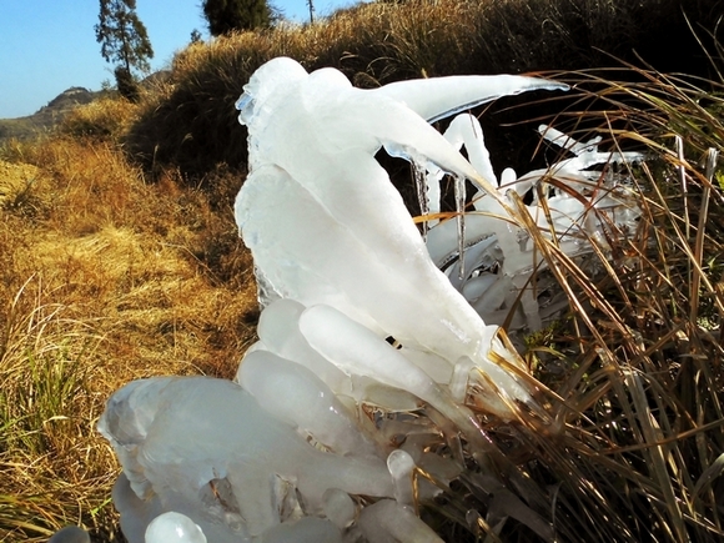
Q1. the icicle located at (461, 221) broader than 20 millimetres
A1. no

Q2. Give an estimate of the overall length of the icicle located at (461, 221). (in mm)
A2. 117 millimetres

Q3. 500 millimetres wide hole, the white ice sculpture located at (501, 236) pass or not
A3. yes

